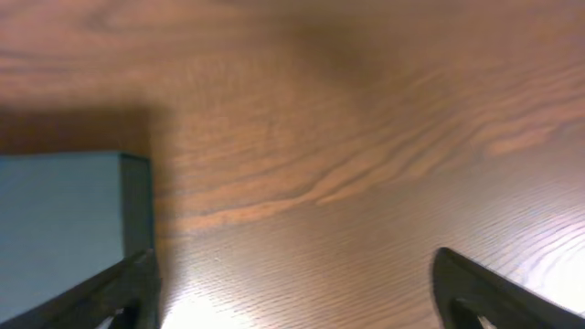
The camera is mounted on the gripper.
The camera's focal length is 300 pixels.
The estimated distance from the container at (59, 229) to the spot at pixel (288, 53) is 10.8 inches.
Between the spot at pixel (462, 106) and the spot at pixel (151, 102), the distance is 14.8 inches.
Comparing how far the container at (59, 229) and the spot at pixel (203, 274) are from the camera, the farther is the spot at pixel (203, 274).
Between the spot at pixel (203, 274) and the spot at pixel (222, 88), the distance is 8.0 inches.
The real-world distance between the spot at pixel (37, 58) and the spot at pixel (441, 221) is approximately 19.0 inches.
